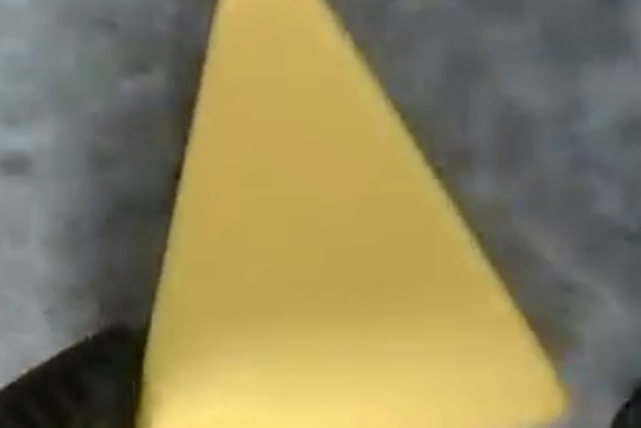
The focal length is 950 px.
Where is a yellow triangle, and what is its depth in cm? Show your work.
Pixel: (323, 279)
Edge pixels: (166, 247), (524, 319)
Apparent size = sqrt((524 - 166)**2 + (319 - 247)**2) = 365 px
True size ~ 3.9 cm
Distance = focal length * true size / apparent size = 950 * 3.9 / 365 = 10.2 cm
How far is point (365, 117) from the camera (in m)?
0.094
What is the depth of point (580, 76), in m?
0.098
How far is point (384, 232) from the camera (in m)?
0.098
